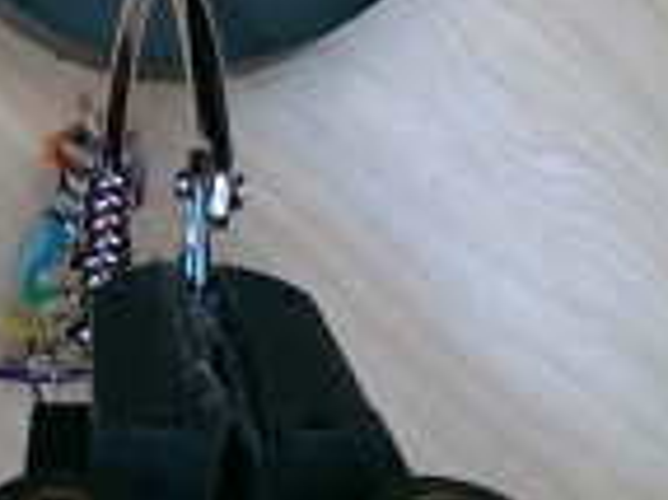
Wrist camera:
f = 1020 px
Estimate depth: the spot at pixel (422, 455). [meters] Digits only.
0.299

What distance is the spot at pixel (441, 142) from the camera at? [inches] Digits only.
11.8

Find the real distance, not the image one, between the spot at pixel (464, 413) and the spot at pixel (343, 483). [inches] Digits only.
8.9

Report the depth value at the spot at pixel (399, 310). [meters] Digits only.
0.297

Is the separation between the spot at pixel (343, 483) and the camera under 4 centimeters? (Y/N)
N.

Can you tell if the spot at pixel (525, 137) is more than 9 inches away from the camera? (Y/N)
Y.

